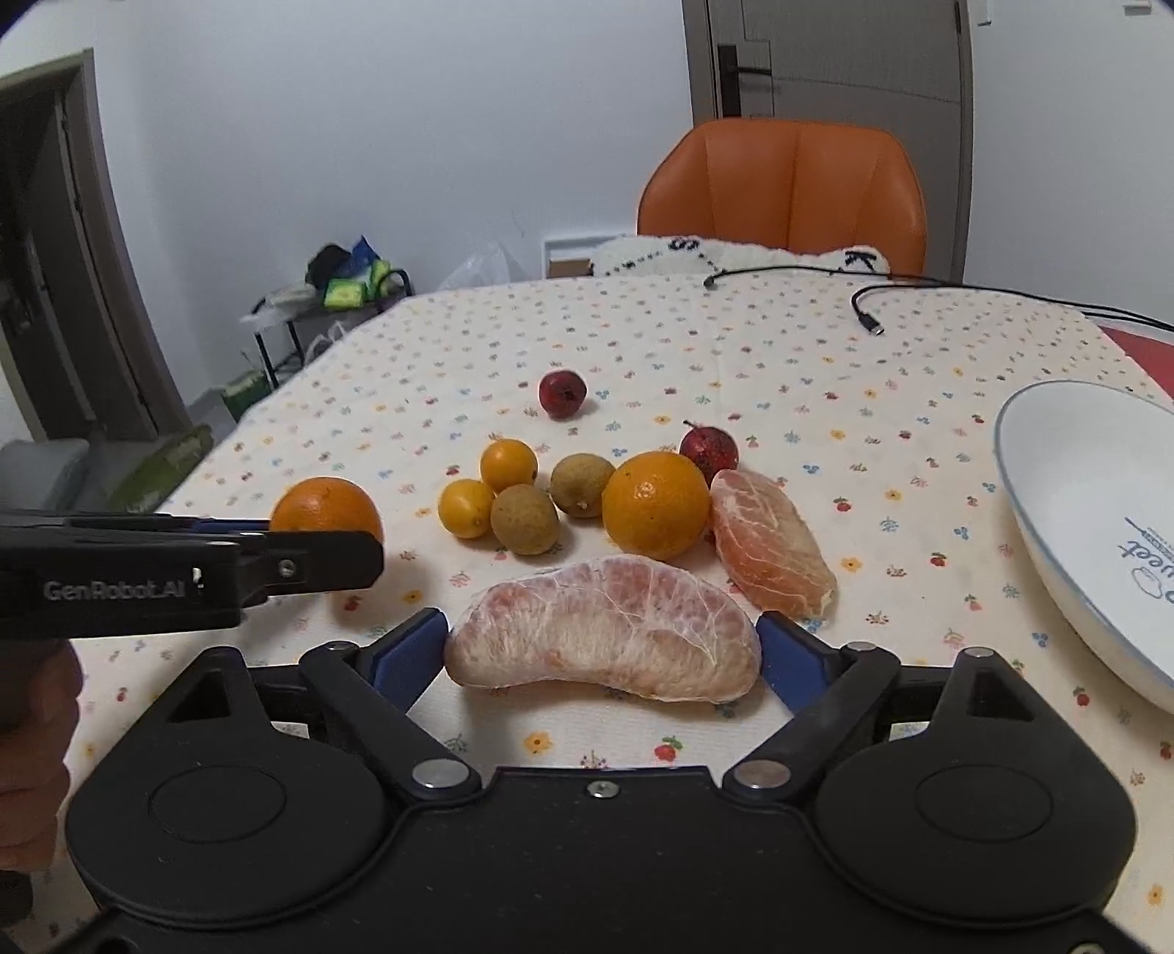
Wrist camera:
(1) In the real world, how wide is the matte brownish-yellow round fruit seen at (523,518)?
Solution: 2.5 centimetres
(2) Set the gripper width for the smooth red fruit seen at (560,392): how wide is it?
A. 0.9 centimetres
B. 4.3 centimetres
C. 2.5 centimetres
D. 1.5 centimetres
Solution: C. 2.5 centimetres
(3) How long would a straight line from the matte brownish-yellow round fruit seen at (523,518) to the smooth red fruit seen at (560,392) be?
A. 10.0 centimetres
B. 6.5 centimetres
Solution: A. 10.0 centimetres
